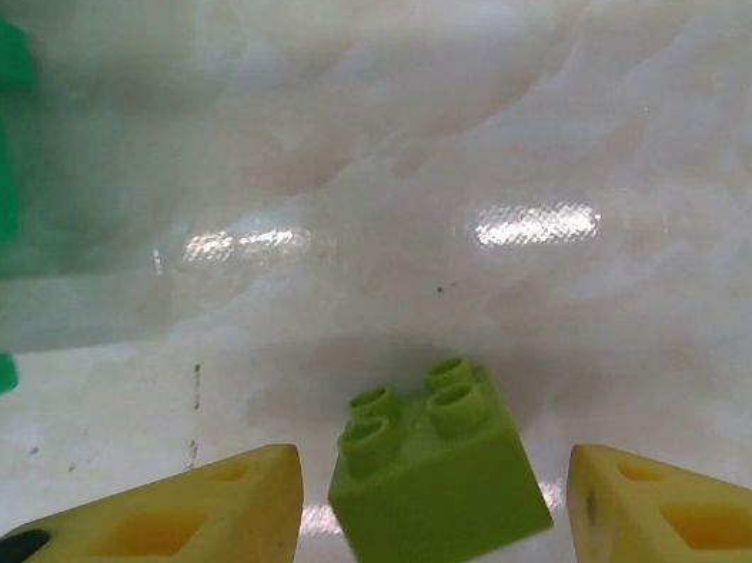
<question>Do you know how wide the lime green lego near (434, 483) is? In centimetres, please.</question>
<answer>Around 3.2 centimetres</answer>
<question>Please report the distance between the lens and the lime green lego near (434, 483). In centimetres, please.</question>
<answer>Around 9.0 centimetres</answer>
